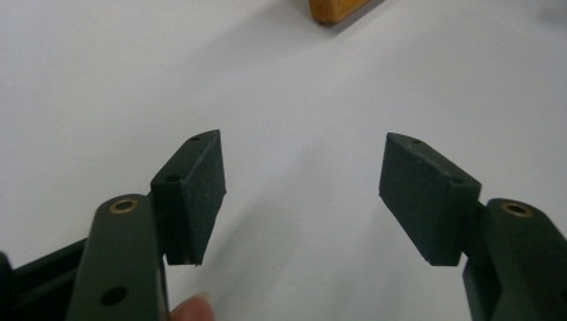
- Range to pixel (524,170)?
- 163 mm
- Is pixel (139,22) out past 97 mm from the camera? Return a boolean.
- true
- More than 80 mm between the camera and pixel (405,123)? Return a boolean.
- true
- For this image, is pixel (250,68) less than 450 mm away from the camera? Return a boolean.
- true
